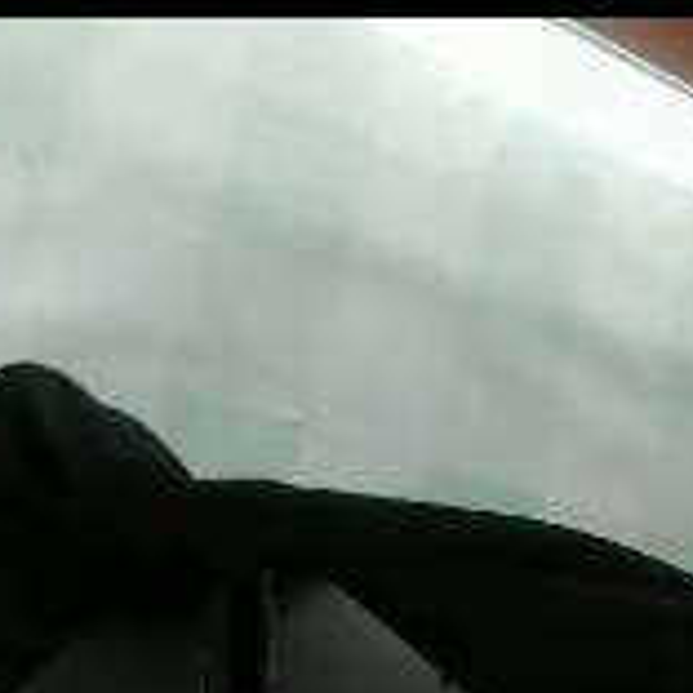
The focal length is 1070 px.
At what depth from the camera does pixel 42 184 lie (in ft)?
0.824

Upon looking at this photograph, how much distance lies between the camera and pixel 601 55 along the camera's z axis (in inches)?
13.46

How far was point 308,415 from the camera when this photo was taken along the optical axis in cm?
27.8

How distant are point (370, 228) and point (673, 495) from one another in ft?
0.426

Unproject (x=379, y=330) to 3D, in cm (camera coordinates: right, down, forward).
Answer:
(0.9, -0.4, 29.2)

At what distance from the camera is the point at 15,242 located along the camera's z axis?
246 mm

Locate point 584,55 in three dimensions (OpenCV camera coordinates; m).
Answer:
(0.072, -0.089, 0.339)

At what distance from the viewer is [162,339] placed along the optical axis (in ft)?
0.855

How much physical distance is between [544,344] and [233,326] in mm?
99

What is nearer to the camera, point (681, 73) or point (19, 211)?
point (19, 211)

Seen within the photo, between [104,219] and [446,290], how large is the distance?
0.099 metres

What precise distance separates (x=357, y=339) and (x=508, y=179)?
72mm

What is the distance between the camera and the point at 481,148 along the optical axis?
316mm

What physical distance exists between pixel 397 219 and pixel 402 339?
0.033m

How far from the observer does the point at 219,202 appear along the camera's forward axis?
0.897 ft

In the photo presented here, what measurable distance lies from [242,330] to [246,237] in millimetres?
24

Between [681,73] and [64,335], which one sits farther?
[681,73]

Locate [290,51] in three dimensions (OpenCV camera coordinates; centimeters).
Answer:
(-1.5, -7.9, 28.9)

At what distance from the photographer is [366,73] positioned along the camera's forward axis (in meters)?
0.300

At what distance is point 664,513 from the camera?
33.5 centimetres
